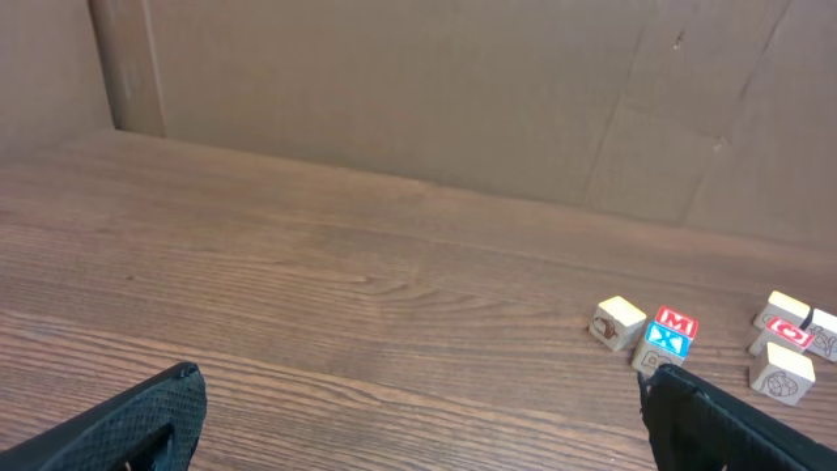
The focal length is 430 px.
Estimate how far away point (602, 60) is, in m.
0.52
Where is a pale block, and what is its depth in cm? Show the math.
Position in the image: (782, 378)
Endpoints: (772, 397), (793, 351)
Apparent span = sqrt((793 - 772)^2 + (397 - 351)^2) = 51 px
Physical span ≈ 4.1 cm
Depth = focal length * physical span / apparent span = 430 * 4.1 / 51 = 34.6 cm
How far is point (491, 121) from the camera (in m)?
0.57
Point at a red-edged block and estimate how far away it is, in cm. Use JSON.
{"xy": [672, 319], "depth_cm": 35.4}
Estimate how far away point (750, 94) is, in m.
0.52
